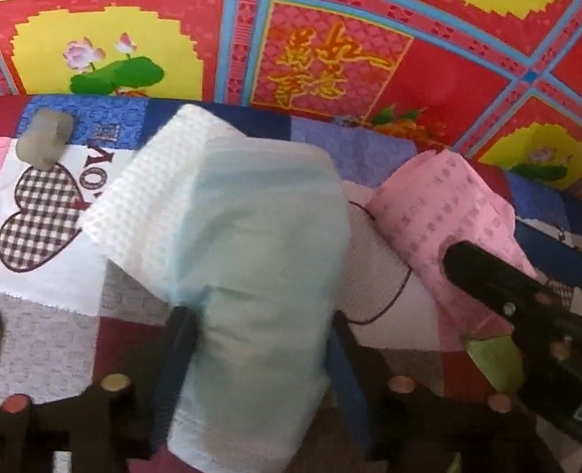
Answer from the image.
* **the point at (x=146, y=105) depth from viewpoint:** 6.1 in
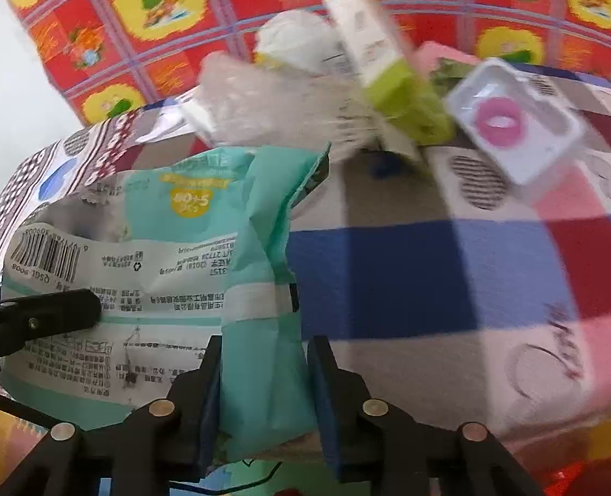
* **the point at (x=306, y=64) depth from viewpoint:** 10.1 in
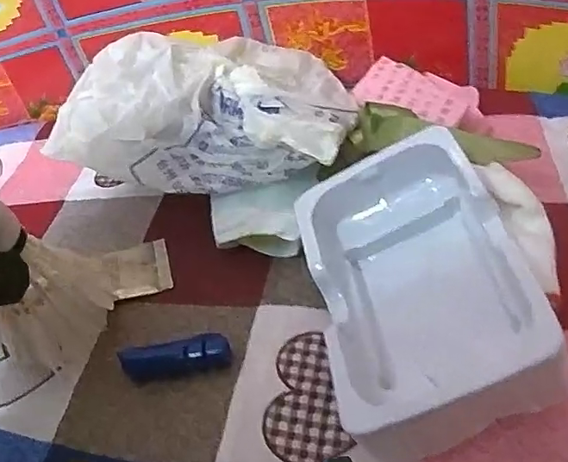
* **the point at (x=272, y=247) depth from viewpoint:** 9.6 in
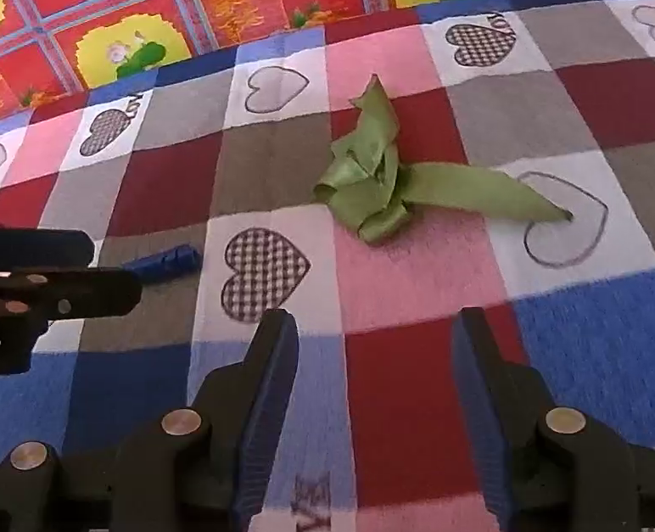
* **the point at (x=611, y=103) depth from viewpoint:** 10.2 in
